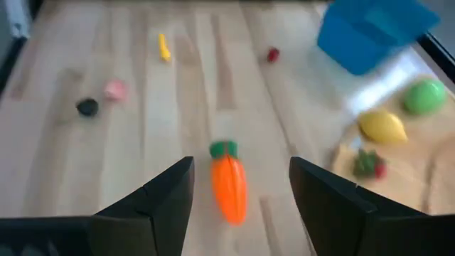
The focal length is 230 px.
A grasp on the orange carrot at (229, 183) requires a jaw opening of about 38 mm.
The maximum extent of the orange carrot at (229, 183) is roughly 89 mm.
